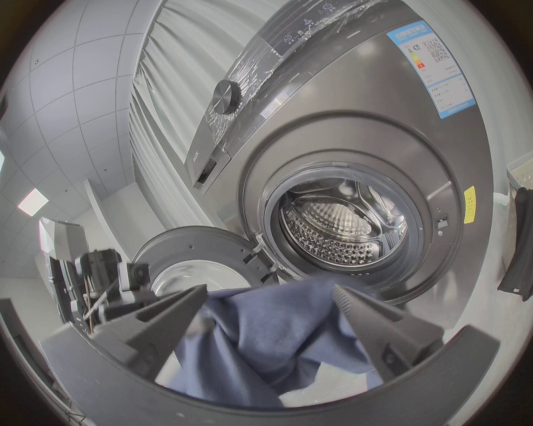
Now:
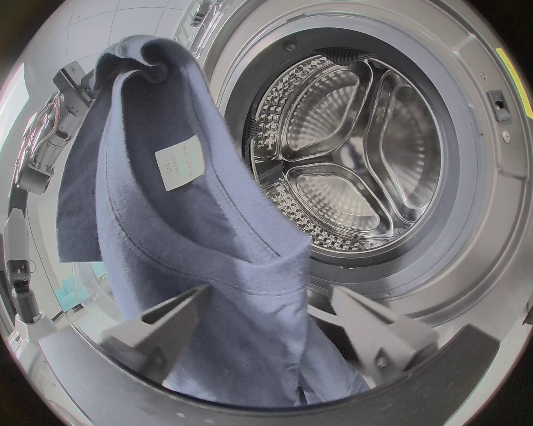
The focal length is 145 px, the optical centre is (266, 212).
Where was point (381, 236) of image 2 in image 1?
[374, 238]
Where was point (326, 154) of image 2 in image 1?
[325, 189]
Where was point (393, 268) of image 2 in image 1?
[381, 276]
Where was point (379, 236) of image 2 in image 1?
[373, 238]
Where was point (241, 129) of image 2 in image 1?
[278, 205]
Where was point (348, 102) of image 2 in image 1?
hidden
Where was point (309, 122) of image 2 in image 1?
hidden
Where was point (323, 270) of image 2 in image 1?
[344, 280]
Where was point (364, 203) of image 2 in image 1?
[358, 218]
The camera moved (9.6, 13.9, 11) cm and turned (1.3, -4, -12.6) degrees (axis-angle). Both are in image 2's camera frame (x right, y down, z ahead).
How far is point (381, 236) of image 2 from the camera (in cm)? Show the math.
Same point in image 1: (374, 238)
Lens distortion: too large to triangulate
Depth ≈ 34.1 cm
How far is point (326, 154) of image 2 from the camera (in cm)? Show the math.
Same point in image 1: (325, 189)
Lens distortion: too large to triangulate
Depth ≈ 37.4 cm
